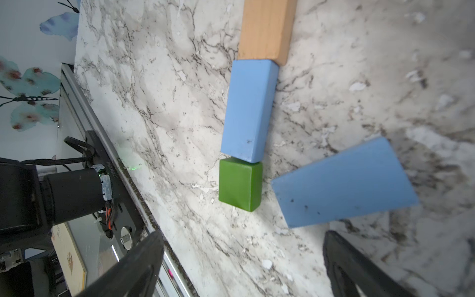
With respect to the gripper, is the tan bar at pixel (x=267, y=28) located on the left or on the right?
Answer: right
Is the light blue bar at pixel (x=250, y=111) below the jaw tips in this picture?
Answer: no
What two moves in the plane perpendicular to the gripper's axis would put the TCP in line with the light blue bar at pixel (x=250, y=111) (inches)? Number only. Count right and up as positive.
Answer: [0.3, 2.3]
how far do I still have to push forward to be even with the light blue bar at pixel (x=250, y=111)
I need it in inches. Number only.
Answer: 1.7
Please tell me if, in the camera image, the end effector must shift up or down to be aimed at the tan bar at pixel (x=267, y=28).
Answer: up
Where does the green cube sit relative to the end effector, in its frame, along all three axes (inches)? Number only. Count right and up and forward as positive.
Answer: [0.0, 0.6, 1.2]
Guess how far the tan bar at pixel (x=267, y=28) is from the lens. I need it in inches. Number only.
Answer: 3.9
